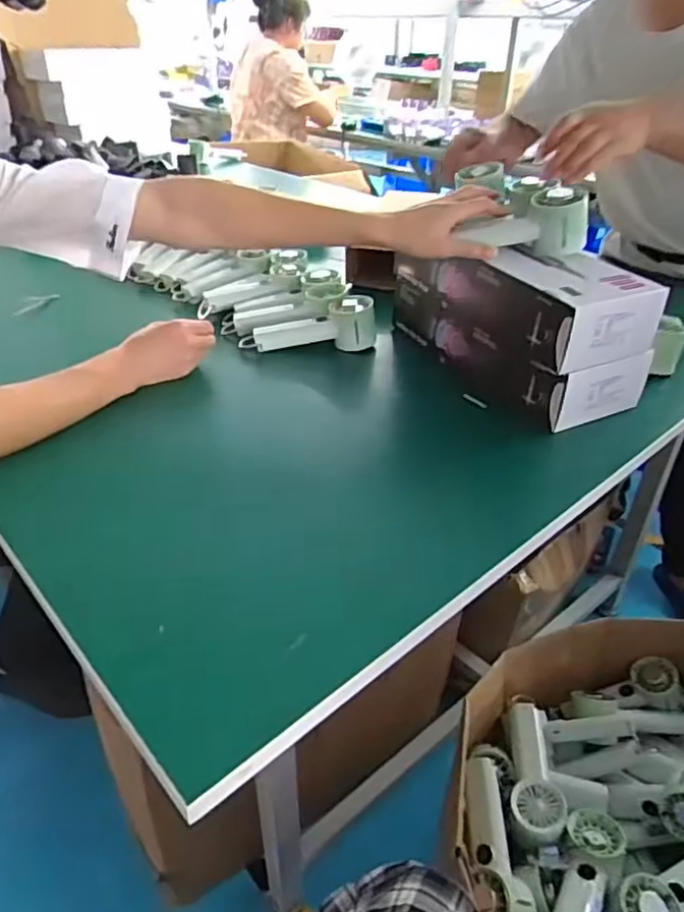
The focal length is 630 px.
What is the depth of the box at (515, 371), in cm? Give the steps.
Endpoints: (394, 324), (641, 395)
Actual size ≈ 34.9 cm
Size in pixels = √((641 − 394)² + (395 − 324)²) = 257 px
Distance from the camera = focal length × actual size / size in pixels = 630 × 34.9 / 257 = 85.6 cm
